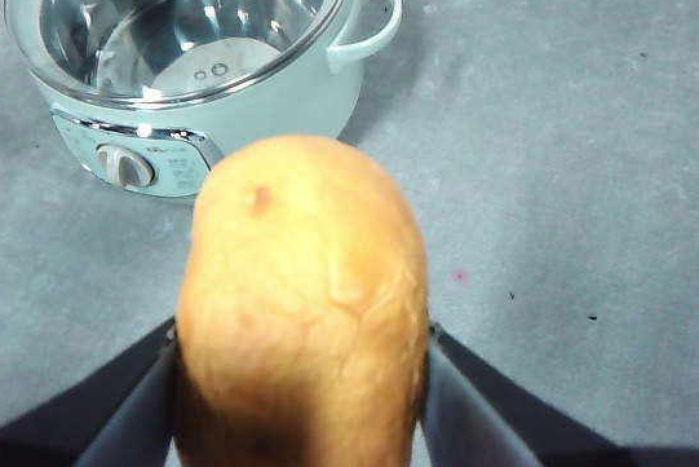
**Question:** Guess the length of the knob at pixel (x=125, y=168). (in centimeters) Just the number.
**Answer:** 3.8

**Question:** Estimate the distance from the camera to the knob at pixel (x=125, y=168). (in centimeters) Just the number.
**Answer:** 38.4

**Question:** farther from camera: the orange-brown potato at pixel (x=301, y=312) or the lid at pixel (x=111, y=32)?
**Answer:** lid

